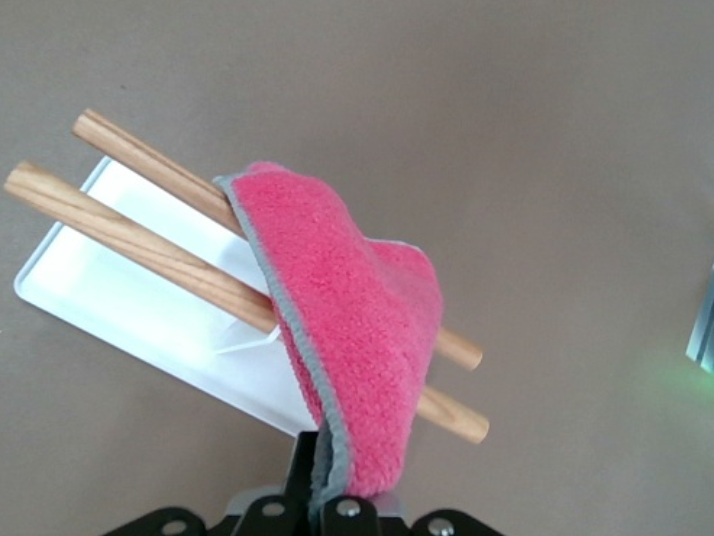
Query: I'd like the distance from the camera to the towel seen at (348, 355). Roughly is fine.
Result: 15 centimeters
Query: What's the camera's distance to point (3, 149)? Roughly is fine.
Result: 32 centimeters
Query: Depth reading at point (268, 10)? Roughly is fine.
Result: 41 centimeters
